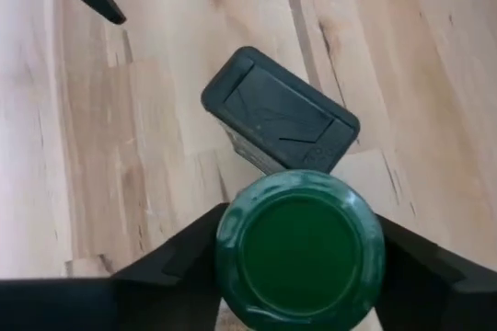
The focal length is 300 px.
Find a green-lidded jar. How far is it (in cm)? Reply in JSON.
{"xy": [299, 252], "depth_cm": 7.6}
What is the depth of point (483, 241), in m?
0.175
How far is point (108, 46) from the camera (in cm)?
21.3
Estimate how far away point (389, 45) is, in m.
0.200
